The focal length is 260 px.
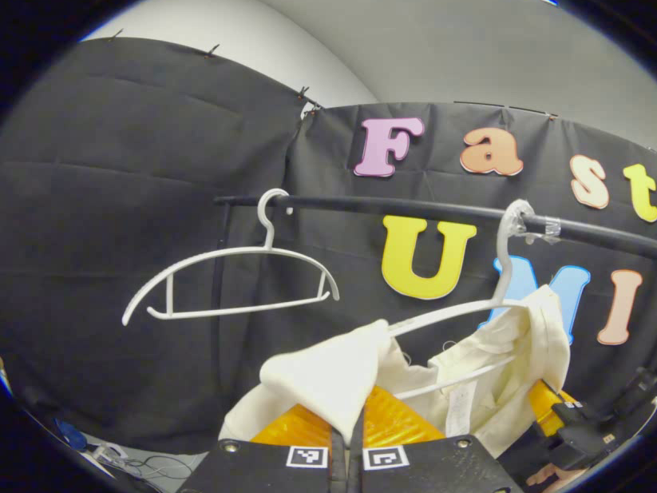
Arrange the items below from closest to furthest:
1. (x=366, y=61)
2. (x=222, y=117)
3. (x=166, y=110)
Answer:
(x=166, y=110) → (x=222, y=117) → (x=366, y=61)

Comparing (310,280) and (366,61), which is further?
(366,61)

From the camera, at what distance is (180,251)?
0.86 metres

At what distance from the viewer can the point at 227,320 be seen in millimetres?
992

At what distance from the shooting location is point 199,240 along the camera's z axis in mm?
909

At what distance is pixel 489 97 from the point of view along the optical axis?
5.614ft

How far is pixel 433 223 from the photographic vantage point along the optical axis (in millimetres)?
838

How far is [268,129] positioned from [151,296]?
0.96 m

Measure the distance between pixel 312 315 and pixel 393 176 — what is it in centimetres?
70.8

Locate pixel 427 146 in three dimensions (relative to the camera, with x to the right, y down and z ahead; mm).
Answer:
(382, -450, 879)

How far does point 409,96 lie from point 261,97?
1.84m

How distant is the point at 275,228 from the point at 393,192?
53.5cm

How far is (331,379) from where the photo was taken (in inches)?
4.32

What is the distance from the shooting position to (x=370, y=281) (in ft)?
3.02

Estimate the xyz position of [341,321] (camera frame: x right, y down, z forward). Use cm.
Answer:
(4.7, 32.9, 94.3)

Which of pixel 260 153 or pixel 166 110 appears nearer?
pixel 166 110

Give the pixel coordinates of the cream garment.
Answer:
(328, 375)

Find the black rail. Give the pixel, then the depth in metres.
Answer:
[440, 210], 0.241 metres

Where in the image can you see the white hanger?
[449, 316]

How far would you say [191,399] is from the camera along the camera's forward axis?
2.759ft
